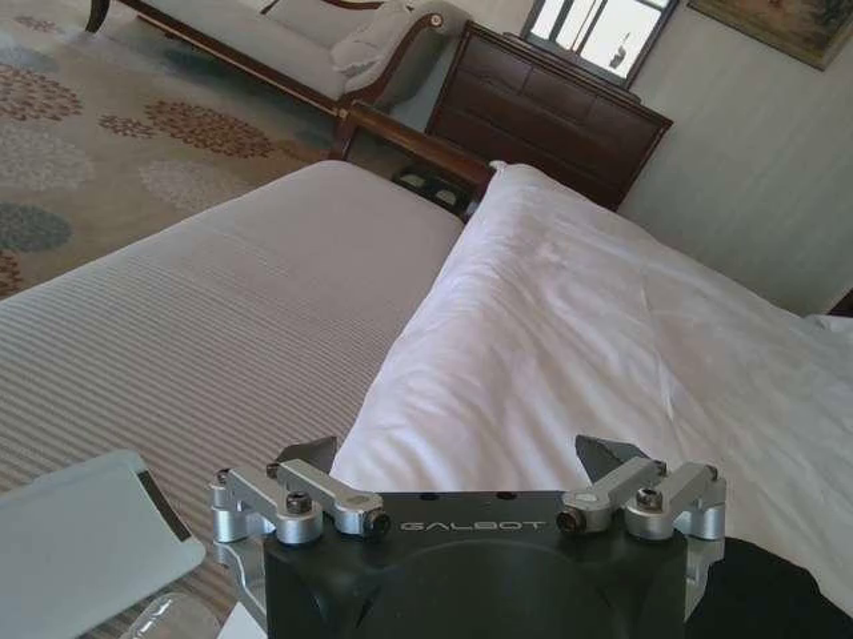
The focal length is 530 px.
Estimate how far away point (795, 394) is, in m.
0.893
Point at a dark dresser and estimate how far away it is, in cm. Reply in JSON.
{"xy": [513, 103], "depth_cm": 276.5}
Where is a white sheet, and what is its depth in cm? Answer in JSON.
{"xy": [561, 325], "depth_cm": 77.7}
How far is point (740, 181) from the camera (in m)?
3.105
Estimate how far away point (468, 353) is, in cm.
59.7
